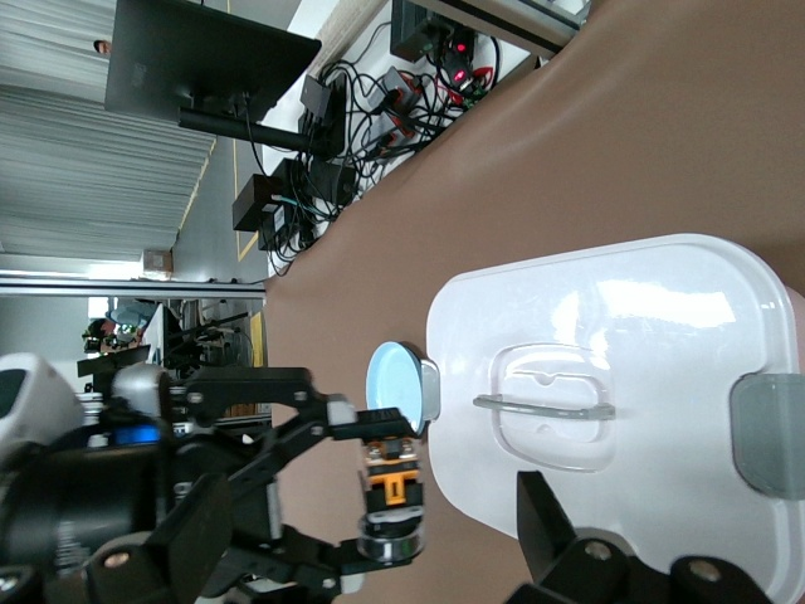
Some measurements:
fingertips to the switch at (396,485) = right 1 cm; down 4 cm; forward 7 cm
